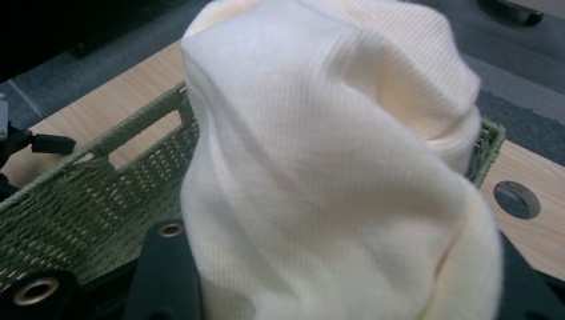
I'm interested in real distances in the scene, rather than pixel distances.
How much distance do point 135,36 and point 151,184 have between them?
1.498 metres

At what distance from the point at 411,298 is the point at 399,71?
0.050 metres

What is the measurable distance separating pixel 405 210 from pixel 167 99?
249 mm

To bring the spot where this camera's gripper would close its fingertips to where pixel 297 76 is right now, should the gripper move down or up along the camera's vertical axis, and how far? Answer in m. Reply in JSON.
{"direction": "up", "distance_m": 0.023}

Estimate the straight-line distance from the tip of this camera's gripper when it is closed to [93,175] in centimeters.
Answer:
21.6

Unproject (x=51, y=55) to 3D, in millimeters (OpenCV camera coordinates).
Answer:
(-1069, -483, 1331)

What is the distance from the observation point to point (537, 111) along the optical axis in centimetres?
123.5

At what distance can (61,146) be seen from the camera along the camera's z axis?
0.355 m

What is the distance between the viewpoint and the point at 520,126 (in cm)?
119.0

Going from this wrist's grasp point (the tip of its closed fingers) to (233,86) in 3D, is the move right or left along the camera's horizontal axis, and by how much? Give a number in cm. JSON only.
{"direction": "left", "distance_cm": 1.9}

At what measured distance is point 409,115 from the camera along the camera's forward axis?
6.7 cm

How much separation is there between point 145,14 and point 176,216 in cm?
170.8

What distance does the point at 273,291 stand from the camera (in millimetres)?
66

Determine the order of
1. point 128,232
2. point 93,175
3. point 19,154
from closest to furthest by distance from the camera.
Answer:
1. point 93,175
2. point 128,232
3. point 19,154

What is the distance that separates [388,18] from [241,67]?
0.121 ft

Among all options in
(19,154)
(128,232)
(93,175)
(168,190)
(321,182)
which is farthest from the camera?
(19,154)

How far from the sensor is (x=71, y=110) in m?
0.412

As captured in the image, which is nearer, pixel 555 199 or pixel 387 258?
pixel 387 258

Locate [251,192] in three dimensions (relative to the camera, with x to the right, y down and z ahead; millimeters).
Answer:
(-7, 7, 62)

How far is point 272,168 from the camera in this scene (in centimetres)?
6.0

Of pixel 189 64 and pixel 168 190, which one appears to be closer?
pixel 189 64

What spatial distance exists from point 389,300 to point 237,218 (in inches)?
1.48

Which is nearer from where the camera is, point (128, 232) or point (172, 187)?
point (128, 232)

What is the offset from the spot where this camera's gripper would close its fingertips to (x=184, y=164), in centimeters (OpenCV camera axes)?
(-12.6, 0.0, 23.5)

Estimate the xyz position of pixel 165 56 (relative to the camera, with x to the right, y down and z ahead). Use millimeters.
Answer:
(-193, -171, 479)

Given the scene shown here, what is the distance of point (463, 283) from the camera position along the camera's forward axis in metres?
0.061

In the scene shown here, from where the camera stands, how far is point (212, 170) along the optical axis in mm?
66
